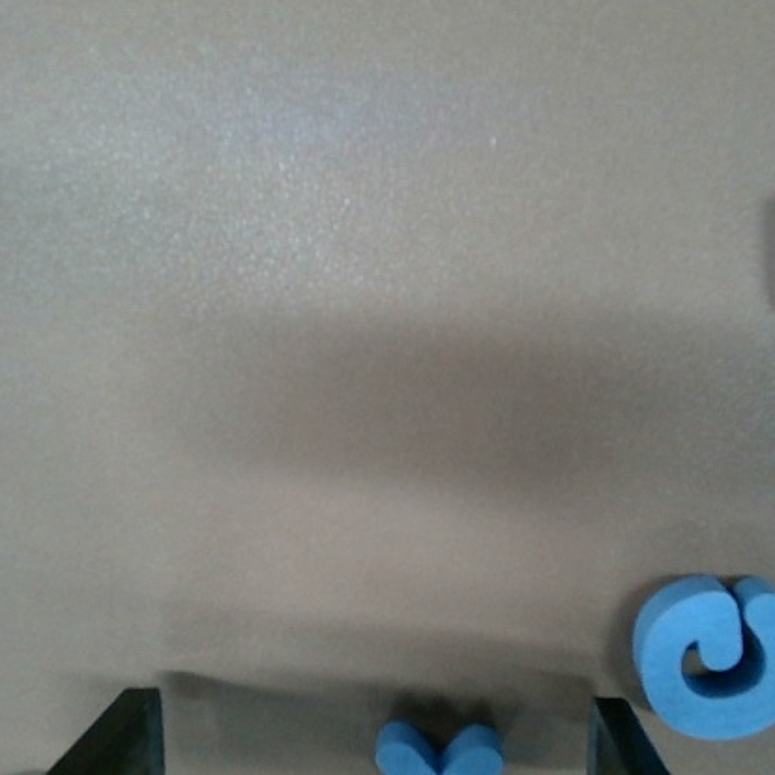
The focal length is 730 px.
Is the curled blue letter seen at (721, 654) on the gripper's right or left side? right
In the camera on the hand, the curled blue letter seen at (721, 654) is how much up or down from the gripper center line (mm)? up by 26mm
